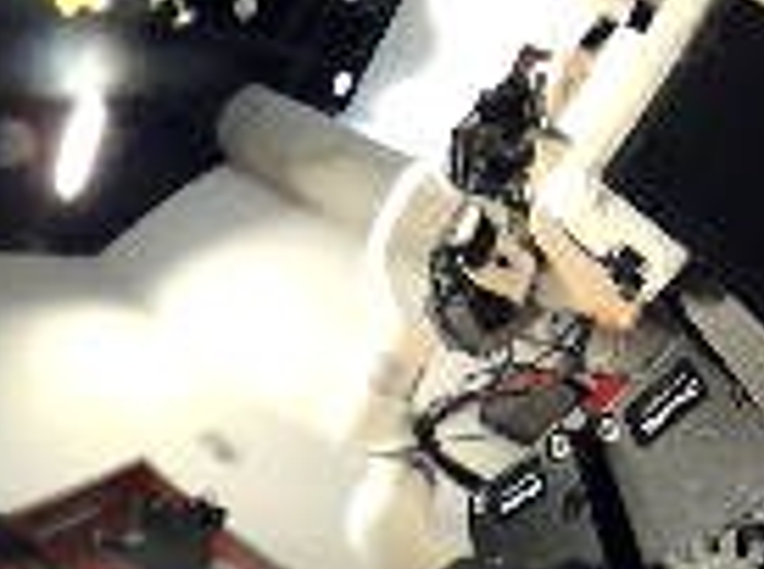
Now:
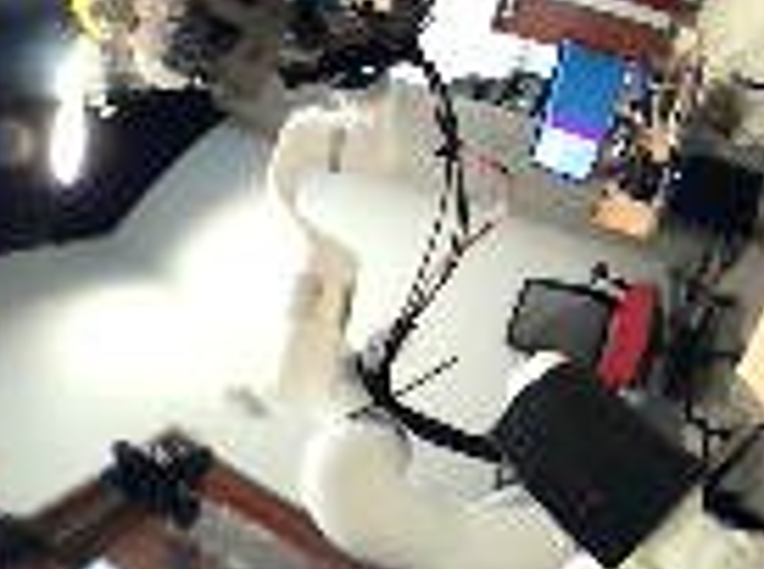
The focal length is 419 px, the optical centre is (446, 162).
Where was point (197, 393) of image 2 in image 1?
[171, 428]
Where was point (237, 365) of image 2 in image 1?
[212, 408]
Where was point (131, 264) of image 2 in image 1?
[117, 290]
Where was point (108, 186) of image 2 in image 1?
[104, 209]
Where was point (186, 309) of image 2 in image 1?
[169, 343]
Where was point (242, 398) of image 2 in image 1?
[211, 441]
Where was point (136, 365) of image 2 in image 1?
[112, 391]
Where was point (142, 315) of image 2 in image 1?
[123, 342]
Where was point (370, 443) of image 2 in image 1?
[412, 484]
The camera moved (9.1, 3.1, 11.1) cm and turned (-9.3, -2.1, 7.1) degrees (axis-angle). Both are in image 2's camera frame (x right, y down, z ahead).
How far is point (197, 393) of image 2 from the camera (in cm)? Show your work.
In image 1: (171, 428)
Lens distortion: too large to triangulate
Depth ≈ 153.9 cm
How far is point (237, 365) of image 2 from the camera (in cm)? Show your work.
In image 1: (212, 408)
Lens distortion: too large to triangulate
Depth ≈ 172.4 cm
